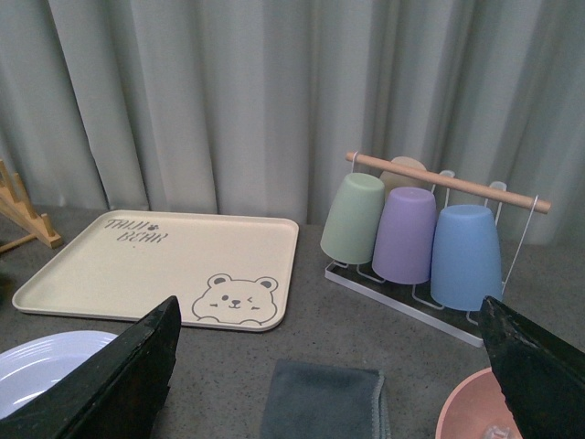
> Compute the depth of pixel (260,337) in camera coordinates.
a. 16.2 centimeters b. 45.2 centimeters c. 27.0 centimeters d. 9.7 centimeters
b.
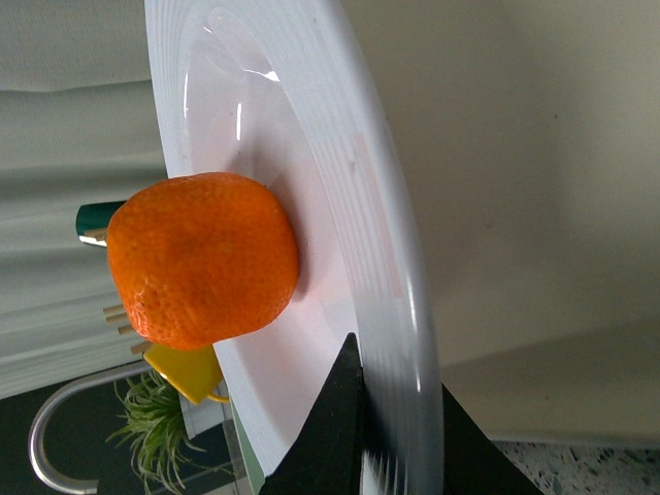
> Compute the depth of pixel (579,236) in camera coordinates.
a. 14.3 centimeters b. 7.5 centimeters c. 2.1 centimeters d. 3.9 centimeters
b.
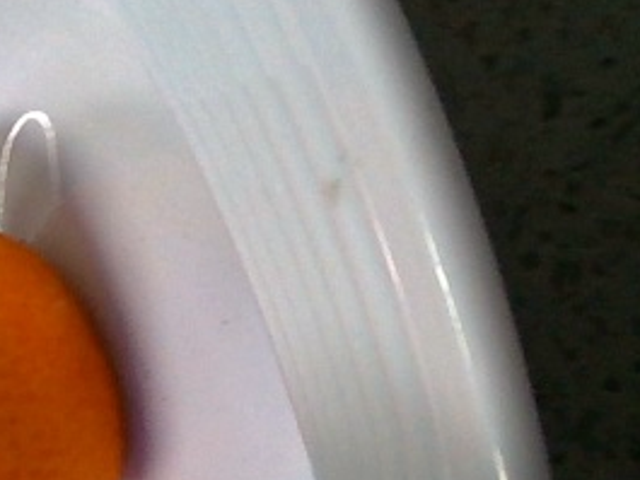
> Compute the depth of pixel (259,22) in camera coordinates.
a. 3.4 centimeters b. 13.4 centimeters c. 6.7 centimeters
c.
